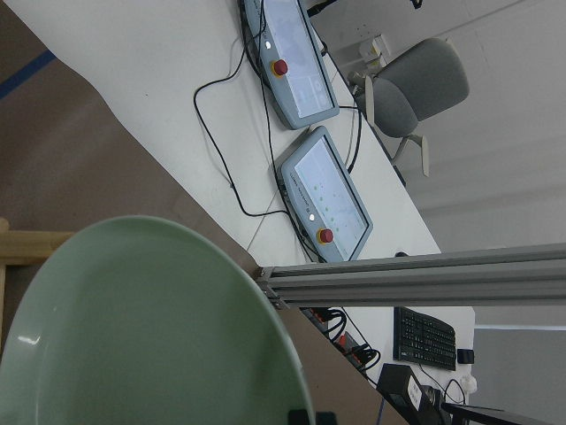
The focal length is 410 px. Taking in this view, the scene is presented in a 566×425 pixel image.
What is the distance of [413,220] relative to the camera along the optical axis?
1.35 m

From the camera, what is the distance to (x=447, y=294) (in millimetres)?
439

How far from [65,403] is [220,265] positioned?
0.11 m

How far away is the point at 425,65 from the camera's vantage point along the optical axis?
62.55 inches

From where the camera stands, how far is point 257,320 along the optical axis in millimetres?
204

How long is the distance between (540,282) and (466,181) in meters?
2.29

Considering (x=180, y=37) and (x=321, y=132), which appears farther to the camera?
(x=321, y=132)

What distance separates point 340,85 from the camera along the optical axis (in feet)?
3.59

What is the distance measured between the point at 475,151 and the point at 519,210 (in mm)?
412

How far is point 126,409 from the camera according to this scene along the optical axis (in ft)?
0.70

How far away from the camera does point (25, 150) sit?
1.250 feet

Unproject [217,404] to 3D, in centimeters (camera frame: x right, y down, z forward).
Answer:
(-3.3, 9.5, 20.7)

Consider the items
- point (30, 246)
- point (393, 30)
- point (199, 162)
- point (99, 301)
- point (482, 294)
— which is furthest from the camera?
point (393, 30)

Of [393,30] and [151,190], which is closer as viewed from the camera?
[151,190]

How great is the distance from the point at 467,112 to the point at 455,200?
21.18 inches

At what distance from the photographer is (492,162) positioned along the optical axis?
2.36 metres

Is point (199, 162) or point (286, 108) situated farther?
point (286, 108)

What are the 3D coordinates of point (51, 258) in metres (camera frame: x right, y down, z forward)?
(-0.120, 0.023, 0.213)

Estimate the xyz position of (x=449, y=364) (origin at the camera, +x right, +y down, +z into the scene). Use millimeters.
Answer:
(546, 491, 1350)

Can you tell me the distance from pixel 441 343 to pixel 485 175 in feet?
4.67

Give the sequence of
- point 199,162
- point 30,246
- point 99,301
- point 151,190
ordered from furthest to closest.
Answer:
point 199,162
point 151,190
point 30,246
point 99,301

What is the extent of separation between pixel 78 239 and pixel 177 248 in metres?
0.05

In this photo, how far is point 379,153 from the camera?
4.030ft
